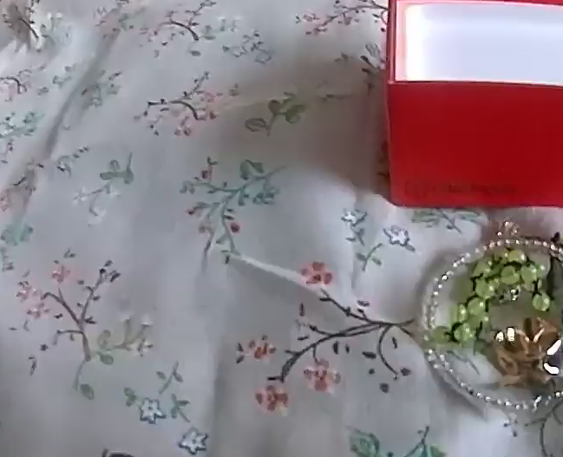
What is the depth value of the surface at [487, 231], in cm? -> 19.1 centimeters.
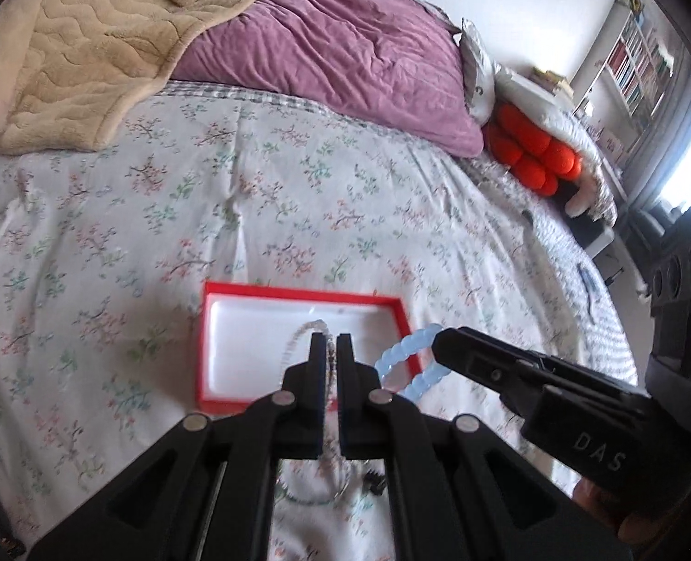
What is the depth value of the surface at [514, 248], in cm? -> 51.0 centimeters.
